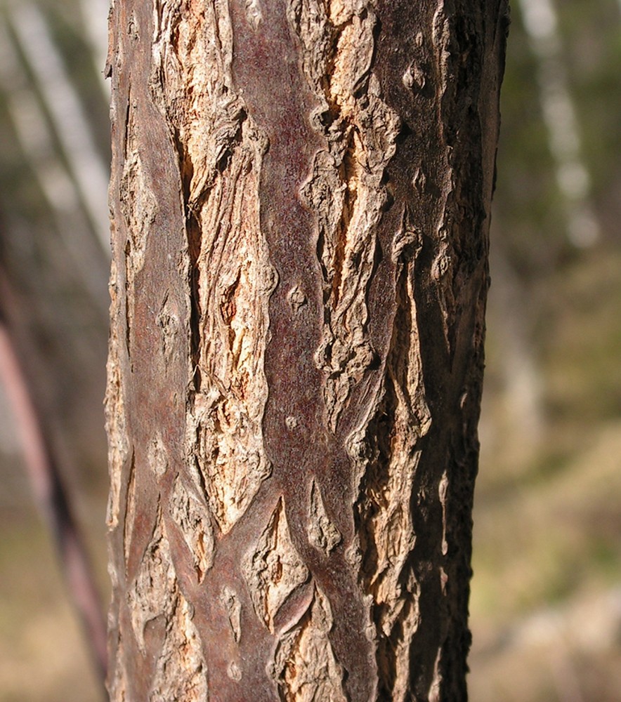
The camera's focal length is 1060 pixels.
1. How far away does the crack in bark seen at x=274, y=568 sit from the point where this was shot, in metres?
0.236 metres
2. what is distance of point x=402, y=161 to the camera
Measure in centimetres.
21.9 centimetres
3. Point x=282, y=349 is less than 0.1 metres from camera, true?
no
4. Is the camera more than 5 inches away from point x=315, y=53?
yes
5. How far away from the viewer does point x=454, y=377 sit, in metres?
0.239 metres
